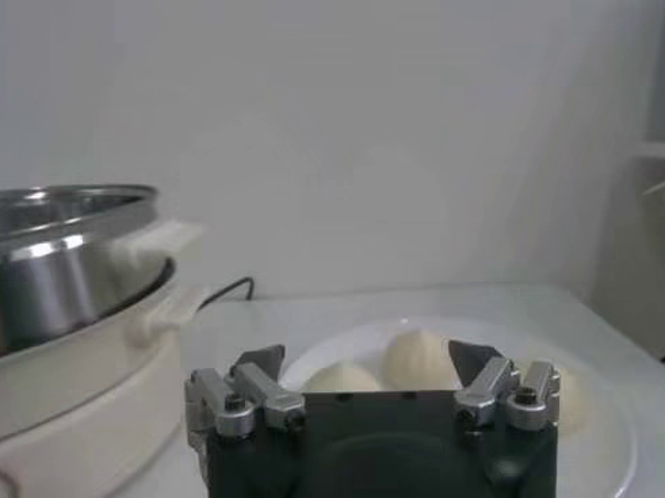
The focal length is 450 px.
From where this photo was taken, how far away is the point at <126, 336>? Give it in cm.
34.3
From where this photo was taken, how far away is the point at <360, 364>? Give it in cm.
51.0
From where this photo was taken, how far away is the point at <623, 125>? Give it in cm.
65.6
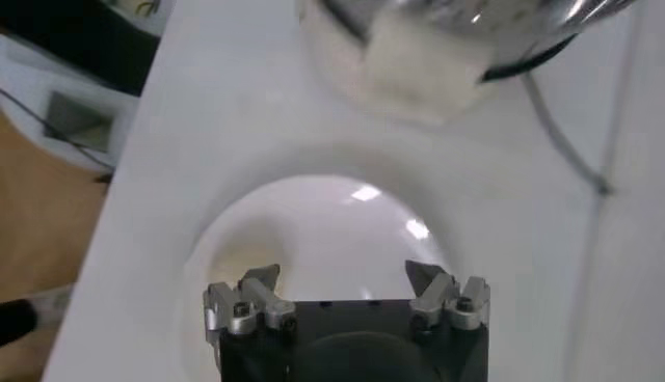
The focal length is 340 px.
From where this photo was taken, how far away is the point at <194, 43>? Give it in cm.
41.9
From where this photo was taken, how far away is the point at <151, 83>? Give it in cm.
41.0
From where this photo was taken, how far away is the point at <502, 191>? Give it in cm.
44.0
